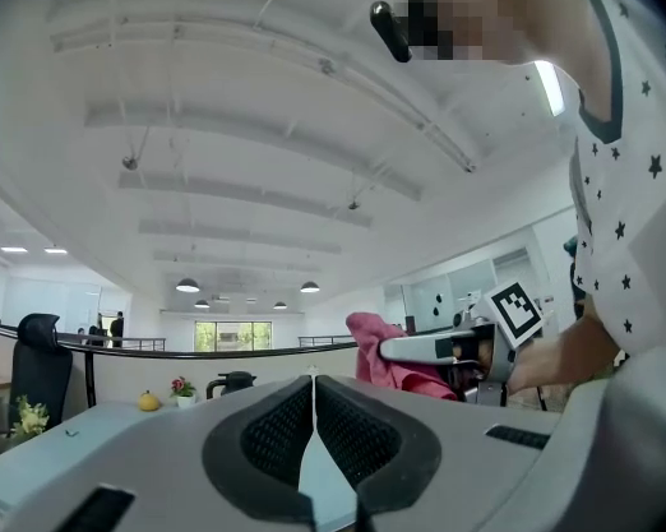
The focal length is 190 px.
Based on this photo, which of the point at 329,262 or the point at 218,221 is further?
the point at 329,262

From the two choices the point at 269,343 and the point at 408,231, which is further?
the point at 269,343

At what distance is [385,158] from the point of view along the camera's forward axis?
112.53 inches

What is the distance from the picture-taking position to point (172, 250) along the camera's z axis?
13.468ft

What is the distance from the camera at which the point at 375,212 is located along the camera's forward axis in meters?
4.361

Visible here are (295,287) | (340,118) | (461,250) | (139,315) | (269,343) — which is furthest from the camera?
(295,287)

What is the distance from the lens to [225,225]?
4077 millimetres

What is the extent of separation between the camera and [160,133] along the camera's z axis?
1.698 metres

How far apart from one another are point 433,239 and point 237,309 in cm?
593.6

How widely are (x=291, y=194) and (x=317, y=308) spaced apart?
3792 millimetres

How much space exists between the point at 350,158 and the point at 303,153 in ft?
2.611

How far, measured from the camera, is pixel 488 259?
3.980 meters

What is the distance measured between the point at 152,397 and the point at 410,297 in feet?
18.834

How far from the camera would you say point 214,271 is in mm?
5400

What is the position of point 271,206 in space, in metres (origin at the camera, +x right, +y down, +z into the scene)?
(-1.190, -1.195, 3.584)

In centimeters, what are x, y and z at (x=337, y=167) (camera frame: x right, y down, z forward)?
(9.0, -150.5, 281.3)

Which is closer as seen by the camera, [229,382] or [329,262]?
[229,382]

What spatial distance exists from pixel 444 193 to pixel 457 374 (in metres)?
4.104

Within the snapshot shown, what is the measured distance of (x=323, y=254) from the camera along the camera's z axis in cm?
571.4

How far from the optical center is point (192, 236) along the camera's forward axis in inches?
149.01

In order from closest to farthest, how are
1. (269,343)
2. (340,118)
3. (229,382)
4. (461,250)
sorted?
1. (229,382)
2. (340,118)
3. (461,250)
4. (269,343)

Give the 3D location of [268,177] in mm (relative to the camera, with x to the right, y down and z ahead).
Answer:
(-1084, -1551, 3094)

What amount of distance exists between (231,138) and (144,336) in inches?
216.89
